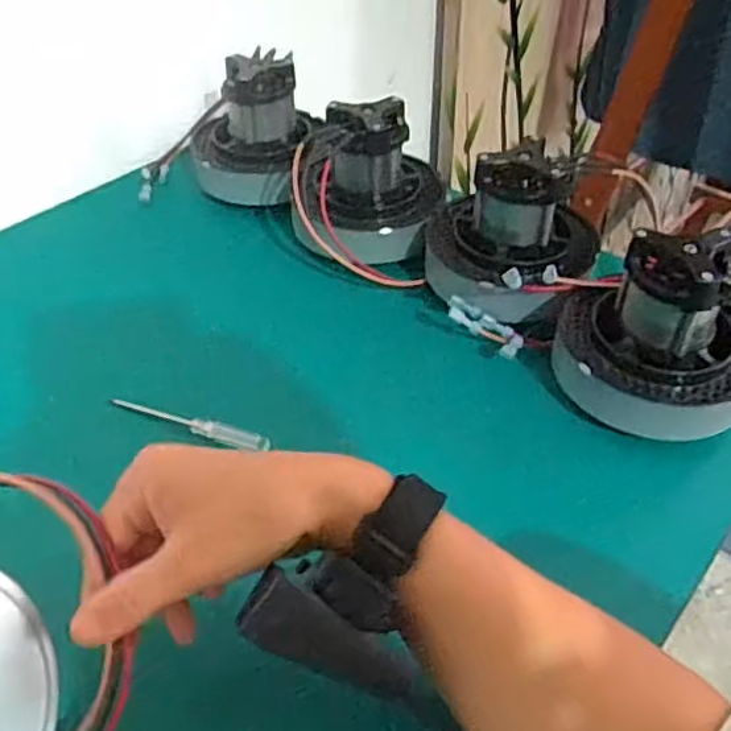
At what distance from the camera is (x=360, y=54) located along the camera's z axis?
3.057ft

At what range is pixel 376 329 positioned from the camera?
1.909 feet

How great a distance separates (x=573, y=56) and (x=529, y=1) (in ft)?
0.442

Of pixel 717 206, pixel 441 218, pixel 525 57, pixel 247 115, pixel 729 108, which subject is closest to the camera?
pixel 441 218

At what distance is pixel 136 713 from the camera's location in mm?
336

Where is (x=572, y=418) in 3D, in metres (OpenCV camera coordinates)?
(0.137, 0.035, 0.494)

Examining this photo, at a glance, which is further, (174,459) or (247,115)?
(247,115)

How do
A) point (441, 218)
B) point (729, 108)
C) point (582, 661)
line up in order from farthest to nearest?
point (729, 108) > point (441, 218) > point (582, 661)

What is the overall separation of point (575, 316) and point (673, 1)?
0.593m

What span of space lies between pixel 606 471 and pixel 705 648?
0.918m

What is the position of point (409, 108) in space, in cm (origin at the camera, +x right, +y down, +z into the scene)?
(6.4, -37.0, 107.3)

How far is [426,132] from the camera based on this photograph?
3.608 feet

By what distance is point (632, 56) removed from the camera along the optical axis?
0.963 metres

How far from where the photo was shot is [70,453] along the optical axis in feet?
1.662

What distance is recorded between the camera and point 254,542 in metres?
0.308

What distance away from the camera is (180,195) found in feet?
2.250

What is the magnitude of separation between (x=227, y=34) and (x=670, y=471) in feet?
1.952

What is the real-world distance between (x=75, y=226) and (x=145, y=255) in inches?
2.75

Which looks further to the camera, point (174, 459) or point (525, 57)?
point (525, 57)

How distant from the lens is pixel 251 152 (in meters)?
0.665

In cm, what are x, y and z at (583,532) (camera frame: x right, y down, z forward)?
(14.2, 10.8, 48.3)

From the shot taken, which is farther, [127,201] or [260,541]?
[127,201]

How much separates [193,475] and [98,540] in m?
0.054
